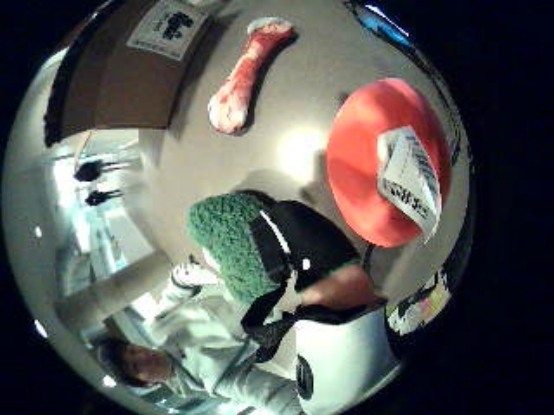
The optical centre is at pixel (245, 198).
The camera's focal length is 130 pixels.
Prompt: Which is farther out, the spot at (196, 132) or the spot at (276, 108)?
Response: the spot at (196, 132)

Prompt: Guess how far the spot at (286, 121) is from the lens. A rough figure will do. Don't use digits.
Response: six inches

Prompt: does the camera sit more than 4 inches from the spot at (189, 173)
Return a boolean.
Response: true

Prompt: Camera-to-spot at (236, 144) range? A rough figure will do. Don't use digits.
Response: seven inches

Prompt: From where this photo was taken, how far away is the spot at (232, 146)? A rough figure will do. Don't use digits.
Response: seven inches

